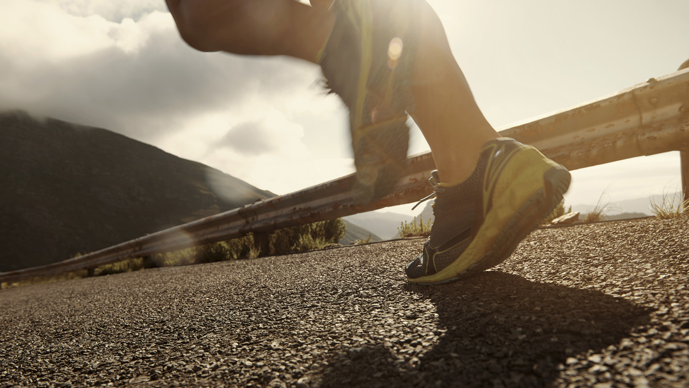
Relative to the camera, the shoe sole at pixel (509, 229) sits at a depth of 0.50 m.
